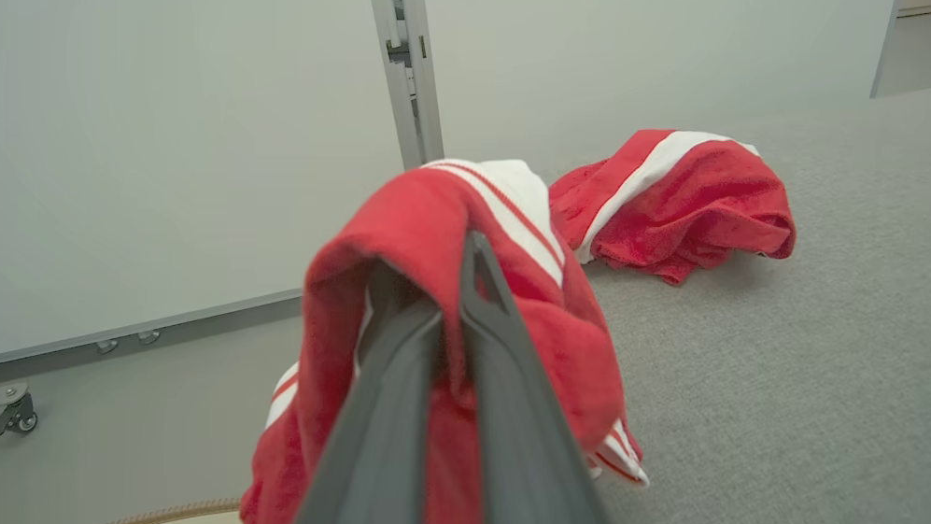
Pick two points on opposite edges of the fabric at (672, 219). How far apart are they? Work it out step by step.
Physical size ≈ 11.6 cm
Edge pixels: (650, 130), (687, 276)
Size in the image = √((687 − 650)² + (276 − 130)²) = 151 px
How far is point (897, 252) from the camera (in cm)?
32.0
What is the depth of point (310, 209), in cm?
83.9
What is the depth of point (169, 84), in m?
0.710
